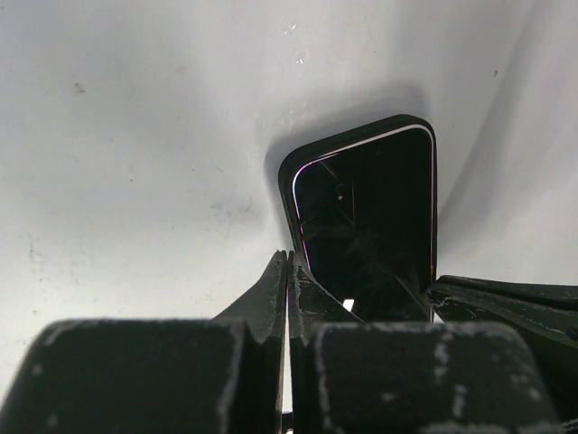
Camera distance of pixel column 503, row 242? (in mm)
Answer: It's roughly 222 mm from the lens.
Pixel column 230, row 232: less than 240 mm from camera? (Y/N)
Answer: Y
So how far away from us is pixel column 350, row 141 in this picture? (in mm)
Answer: Roughly 150 mm from the viewpoint.
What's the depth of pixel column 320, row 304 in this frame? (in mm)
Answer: Around 90 mm.
